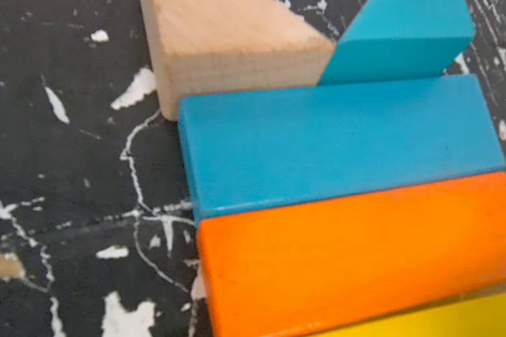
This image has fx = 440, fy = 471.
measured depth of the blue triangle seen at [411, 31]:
0.10 m
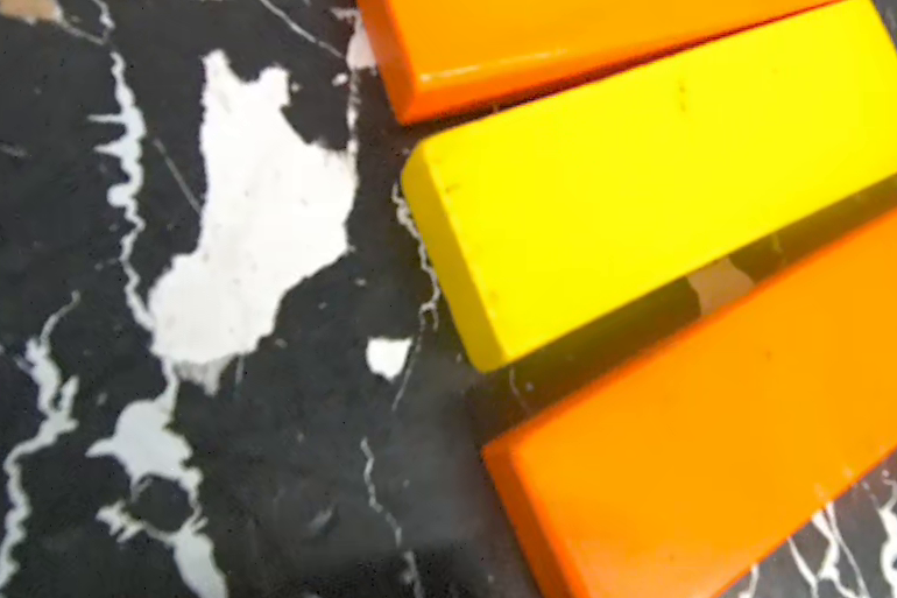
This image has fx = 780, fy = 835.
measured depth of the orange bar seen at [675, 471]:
0.10 m
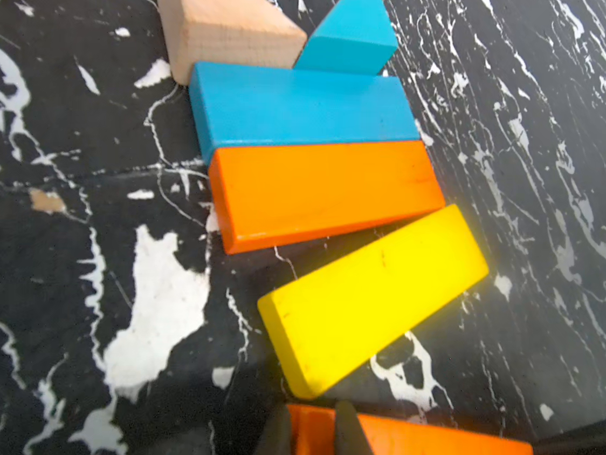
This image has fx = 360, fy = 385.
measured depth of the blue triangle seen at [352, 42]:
0.13 m
